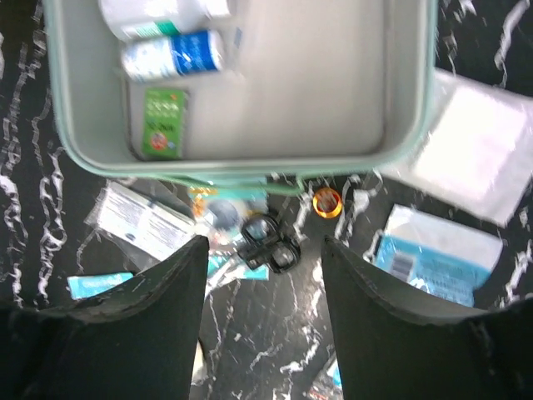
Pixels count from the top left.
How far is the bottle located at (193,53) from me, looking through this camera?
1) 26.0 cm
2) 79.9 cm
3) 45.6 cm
1
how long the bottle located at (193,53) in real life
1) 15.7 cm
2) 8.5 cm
2
